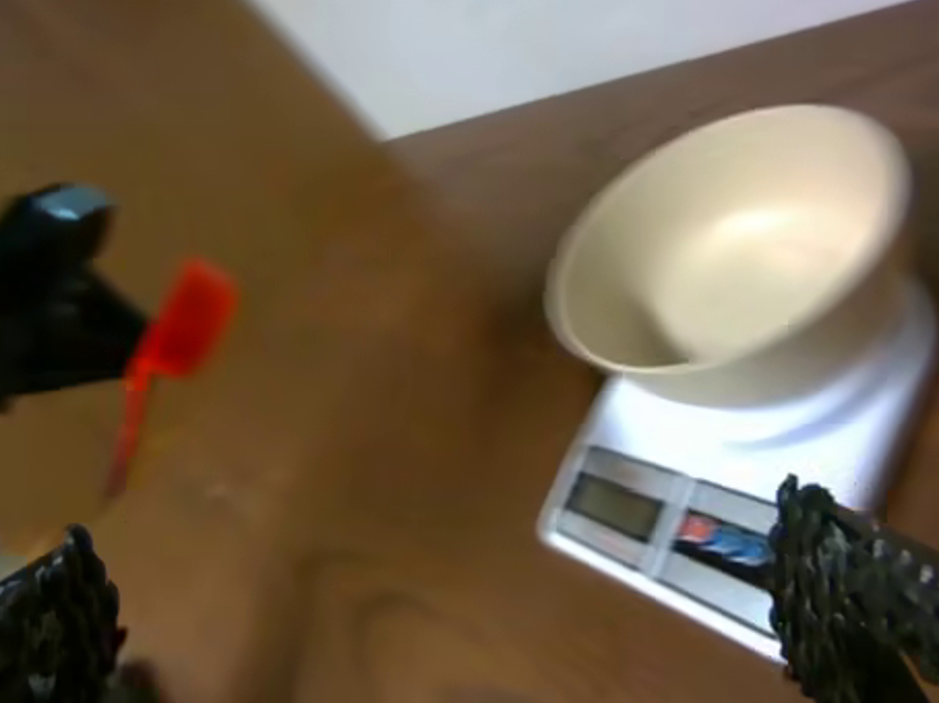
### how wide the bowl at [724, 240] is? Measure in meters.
0.166 meters.

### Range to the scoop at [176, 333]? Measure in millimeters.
325 millimeters.

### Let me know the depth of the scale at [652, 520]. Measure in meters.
0.346 meters.

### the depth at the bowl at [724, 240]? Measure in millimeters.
390 millimeters.

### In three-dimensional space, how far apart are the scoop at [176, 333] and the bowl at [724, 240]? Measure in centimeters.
30.8 centimeters.

